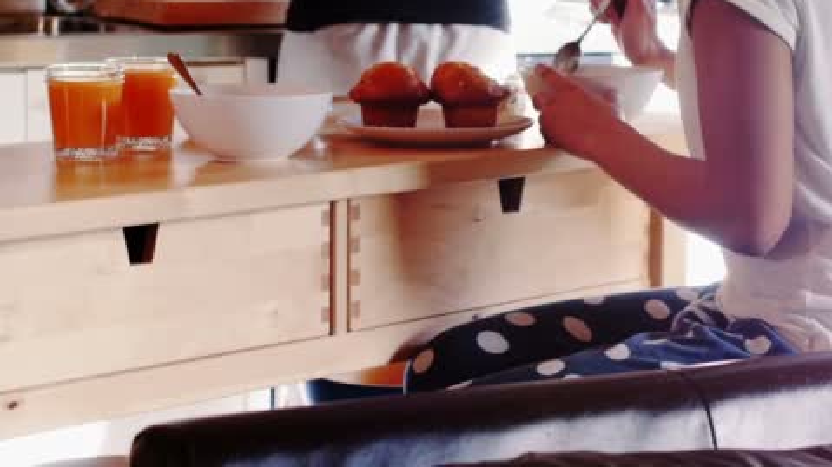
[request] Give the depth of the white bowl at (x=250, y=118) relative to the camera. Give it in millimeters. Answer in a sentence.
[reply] The depth of the white bowl at (x=250, y=118) is 2626 millimeters.
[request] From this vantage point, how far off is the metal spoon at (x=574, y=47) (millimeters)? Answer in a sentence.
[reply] The metal spoon at (x=574, y=47) lies at roughly 3087 millimeters from the camera.
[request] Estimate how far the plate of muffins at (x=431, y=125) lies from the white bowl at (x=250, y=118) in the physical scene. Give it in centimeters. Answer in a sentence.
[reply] Measured point to point, the white bowl at (x=250, y=118) and the plate of muffins at (x=431, y=125) are 33.2 centimeters apart.
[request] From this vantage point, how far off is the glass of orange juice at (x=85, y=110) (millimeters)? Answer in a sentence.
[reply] The distance from the camera to the glass of orange juice at (x=85, y=110) is 2619 millimeters.
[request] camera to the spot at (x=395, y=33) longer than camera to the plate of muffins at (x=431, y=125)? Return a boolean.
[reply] true
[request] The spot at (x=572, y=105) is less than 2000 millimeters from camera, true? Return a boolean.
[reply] false
